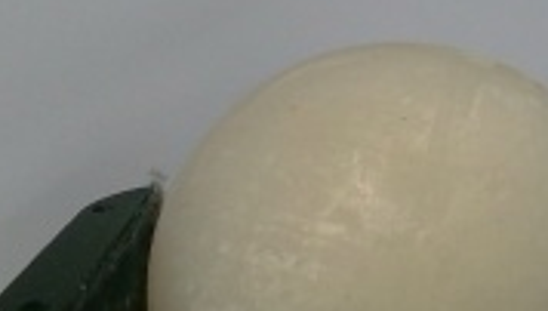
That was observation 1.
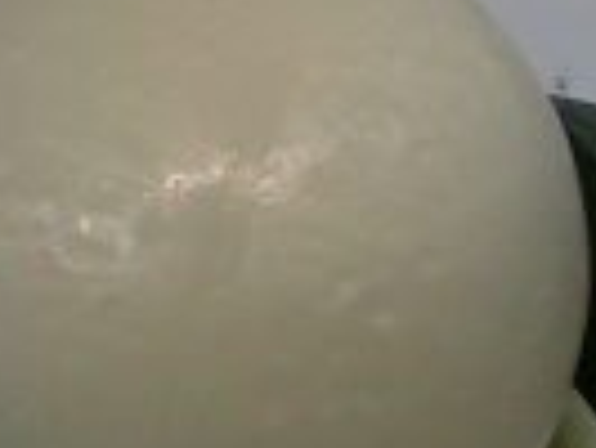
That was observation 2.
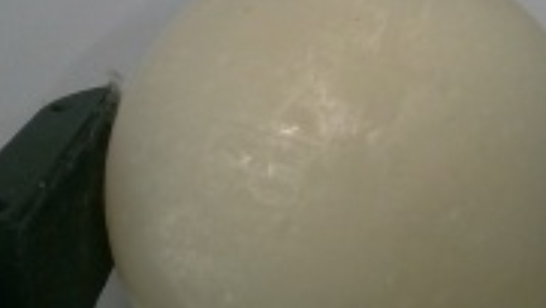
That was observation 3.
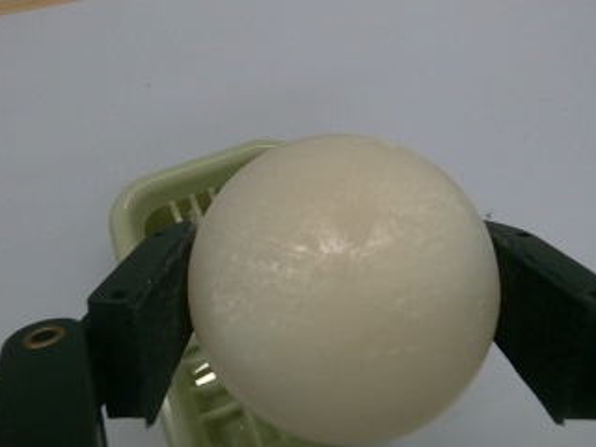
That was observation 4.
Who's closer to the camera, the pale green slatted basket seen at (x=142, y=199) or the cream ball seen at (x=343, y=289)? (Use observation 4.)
Going with the cream ball.
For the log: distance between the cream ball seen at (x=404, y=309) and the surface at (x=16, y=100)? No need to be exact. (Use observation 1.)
That's roughly 16 centimetres.
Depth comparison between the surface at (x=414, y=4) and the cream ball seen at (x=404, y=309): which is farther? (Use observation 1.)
The surface at (x=414, y=4) is the more distant one.
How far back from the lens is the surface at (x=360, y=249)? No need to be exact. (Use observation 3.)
7 centimetres or so.
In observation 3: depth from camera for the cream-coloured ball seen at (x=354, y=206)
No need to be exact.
The cream-coloured ball seen at (x=354, y=206) sits about 7 centimetres away.
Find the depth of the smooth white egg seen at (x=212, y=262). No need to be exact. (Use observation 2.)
It's roughly 7 centimetres from the lens.
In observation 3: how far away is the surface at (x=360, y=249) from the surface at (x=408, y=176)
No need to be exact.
approx 1 centimetre
